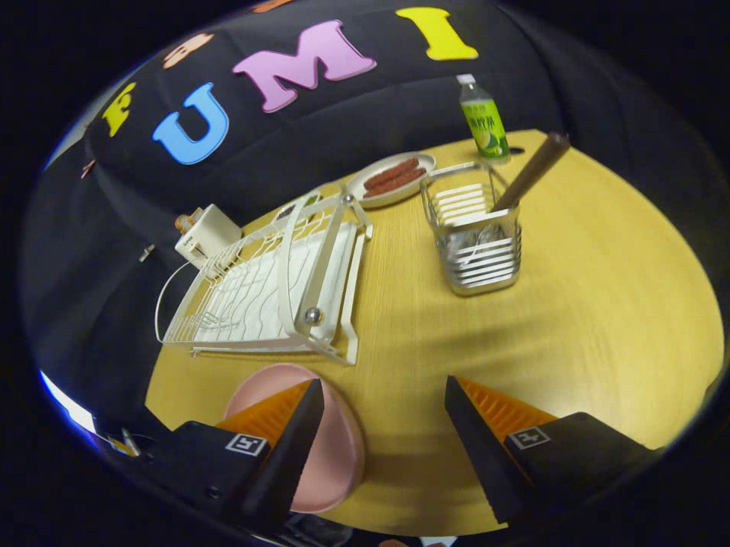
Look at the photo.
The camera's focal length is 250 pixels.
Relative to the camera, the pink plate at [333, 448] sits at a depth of 0.171 meters.
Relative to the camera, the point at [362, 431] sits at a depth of 0.186 meters.
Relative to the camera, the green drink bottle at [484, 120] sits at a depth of 0.300 meters.
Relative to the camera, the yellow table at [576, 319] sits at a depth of 0.159 meters.
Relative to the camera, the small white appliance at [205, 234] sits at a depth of 0.546 meters.
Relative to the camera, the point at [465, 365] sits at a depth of 0.189 meters.
